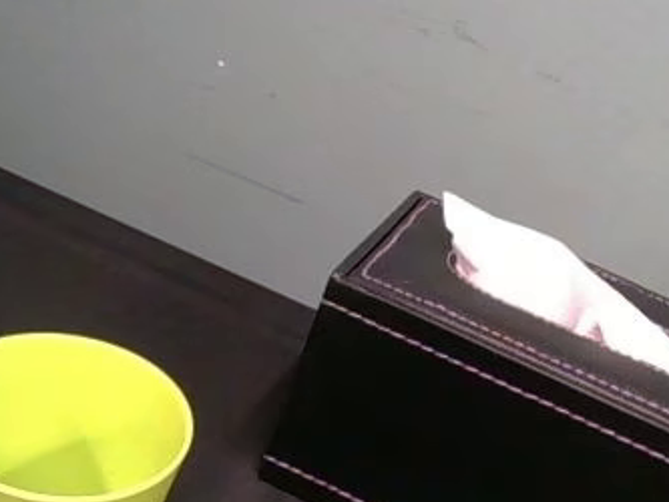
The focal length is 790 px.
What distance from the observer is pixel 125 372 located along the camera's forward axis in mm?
216

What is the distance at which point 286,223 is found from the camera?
0.720 m

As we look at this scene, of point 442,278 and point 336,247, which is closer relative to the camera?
point 442,278

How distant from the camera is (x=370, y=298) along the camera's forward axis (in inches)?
10.54

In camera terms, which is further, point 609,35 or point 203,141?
point 203,141

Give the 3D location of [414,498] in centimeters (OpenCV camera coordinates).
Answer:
(3.0, 9.2, 28.8)

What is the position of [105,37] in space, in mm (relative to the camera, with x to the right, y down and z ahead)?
(-206, -191, 723)

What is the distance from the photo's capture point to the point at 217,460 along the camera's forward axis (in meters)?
0.310

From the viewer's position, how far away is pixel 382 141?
0.668 m

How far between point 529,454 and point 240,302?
0.204m

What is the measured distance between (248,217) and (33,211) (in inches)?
11.82

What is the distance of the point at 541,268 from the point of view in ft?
1.011

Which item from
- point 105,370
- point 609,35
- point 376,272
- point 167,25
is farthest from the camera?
point 167,25

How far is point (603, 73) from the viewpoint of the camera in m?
0.600

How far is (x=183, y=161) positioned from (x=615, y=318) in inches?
20.19

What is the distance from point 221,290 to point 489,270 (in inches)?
6.93

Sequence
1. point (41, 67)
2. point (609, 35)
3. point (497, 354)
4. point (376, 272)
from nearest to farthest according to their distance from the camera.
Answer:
1. point (497, 354)
2. point (376, 272)
3. point (609, 35)
4. point (41, 67)

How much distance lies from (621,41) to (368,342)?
0.416m

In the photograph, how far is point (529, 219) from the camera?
2.127 feet

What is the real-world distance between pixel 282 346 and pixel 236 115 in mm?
350

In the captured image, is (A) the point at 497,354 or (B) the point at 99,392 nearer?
(B) the point at 99,392

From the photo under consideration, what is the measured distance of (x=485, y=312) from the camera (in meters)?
0.283

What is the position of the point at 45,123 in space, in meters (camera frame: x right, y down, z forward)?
(-0.280, -0.122, 0.771)
